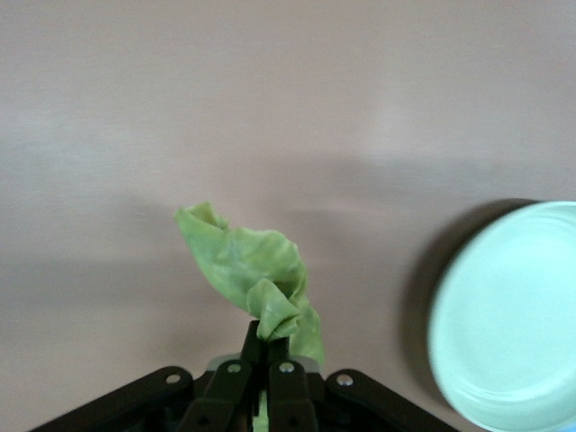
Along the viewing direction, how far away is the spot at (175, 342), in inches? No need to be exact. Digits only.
10
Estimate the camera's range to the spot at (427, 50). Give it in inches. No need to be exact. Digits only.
10
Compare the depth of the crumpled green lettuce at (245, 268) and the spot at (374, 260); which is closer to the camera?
crumpled green lettuce at (245, 268)
